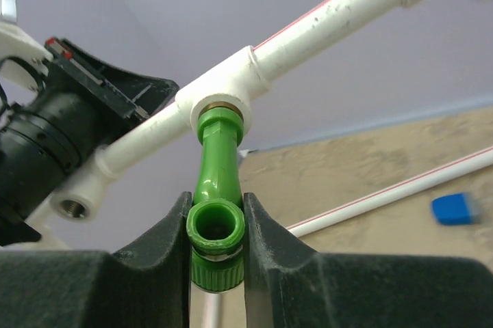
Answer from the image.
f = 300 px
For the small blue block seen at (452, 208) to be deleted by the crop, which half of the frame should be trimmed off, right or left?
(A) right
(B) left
A
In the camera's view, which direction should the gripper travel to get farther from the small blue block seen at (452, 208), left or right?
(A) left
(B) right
A
